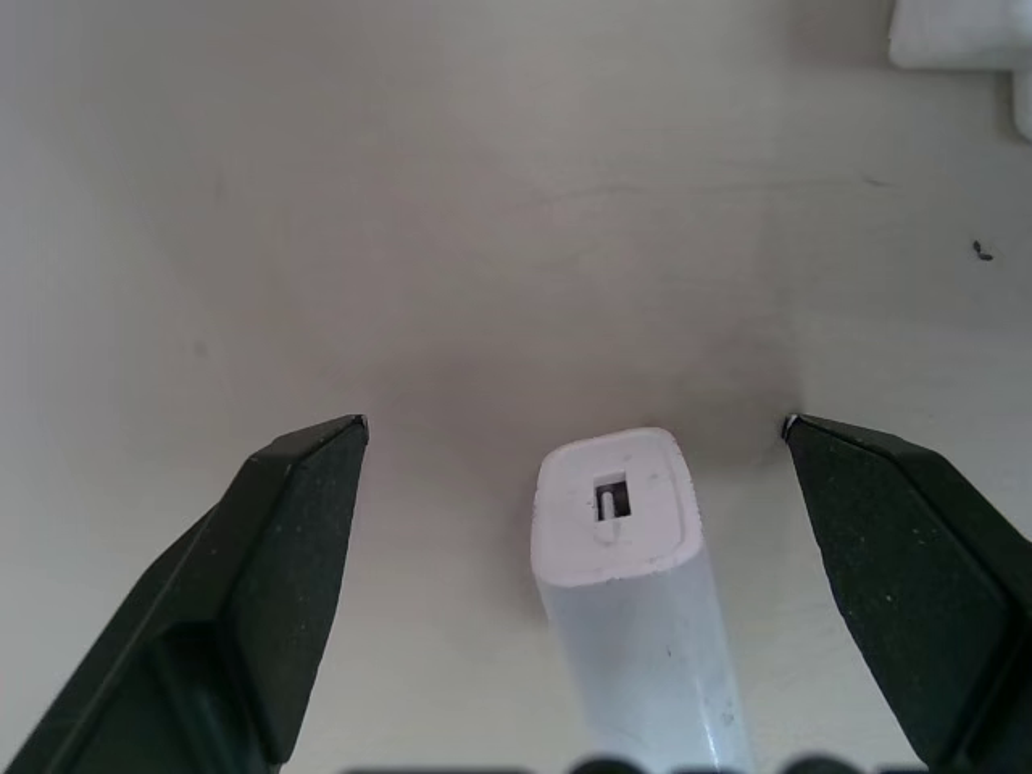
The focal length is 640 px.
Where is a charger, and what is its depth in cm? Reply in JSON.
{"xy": [621, 549], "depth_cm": 8.7}
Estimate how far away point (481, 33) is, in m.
0.089
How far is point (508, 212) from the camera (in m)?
0.099
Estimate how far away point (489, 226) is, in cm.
10.0
